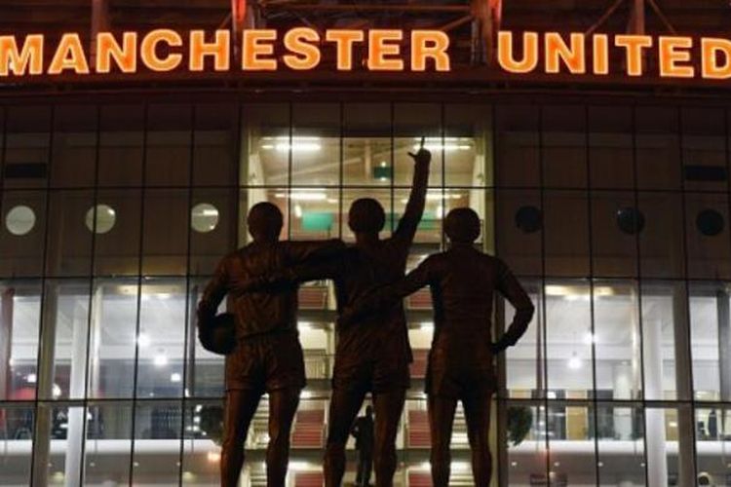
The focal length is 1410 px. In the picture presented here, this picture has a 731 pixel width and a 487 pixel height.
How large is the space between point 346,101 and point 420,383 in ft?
21.7

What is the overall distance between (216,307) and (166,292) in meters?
18.9

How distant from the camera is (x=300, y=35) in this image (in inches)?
1241

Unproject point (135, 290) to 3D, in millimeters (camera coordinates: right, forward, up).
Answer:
(-5126, 31516, -1056)

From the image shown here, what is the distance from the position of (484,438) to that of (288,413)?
1813 mm

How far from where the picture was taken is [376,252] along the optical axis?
41.9ft

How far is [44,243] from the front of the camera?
32.0m

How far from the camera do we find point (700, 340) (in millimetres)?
31969

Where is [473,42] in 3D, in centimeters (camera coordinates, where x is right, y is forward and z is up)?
(261, 3425, 488)

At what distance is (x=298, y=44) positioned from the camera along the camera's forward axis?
1236 inches

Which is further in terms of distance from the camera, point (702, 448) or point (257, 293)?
point (702, 448)

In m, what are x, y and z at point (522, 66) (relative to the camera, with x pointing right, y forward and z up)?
(3.48, 31.19, 3.91)

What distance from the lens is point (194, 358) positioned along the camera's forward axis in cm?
3105

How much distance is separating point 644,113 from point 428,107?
5018 millimetres

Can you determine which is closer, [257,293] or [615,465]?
[257,293]

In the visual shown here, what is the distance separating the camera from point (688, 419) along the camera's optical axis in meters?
31.4

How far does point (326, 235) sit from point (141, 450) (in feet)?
20.7

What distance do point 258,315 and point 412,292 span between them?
1.40 meters

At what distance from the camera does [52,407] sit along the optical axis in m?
31.0

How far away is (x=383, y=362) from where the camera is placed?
41.0 feet

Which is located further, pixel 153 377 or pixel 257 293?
pixel 153 377
